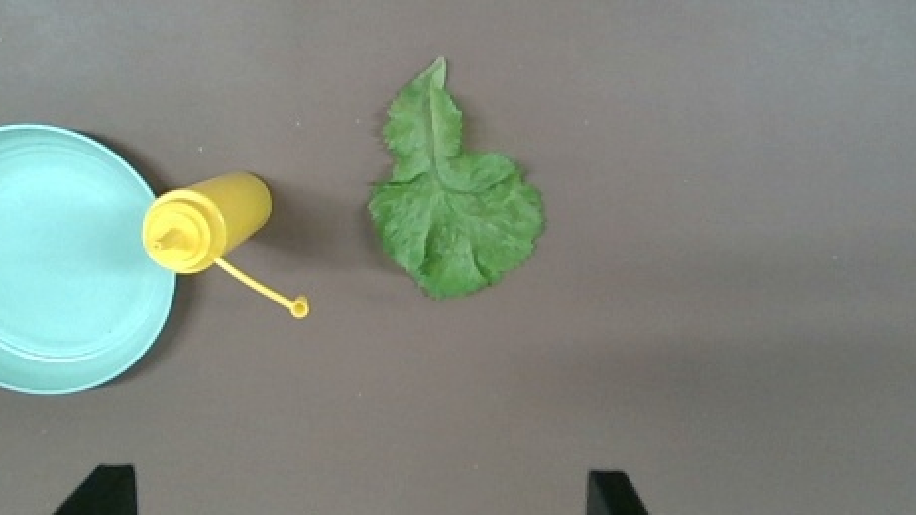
If this shot were printed on clear film and looked at from the back, would the yellow squeeze bottle at (207, 224) appear on the left or right of the ruffled green lettuce leaf?

right

Does dragging the yellow squeeze bottle at (207, 224) leftward take it away from the middle of the image?

yes

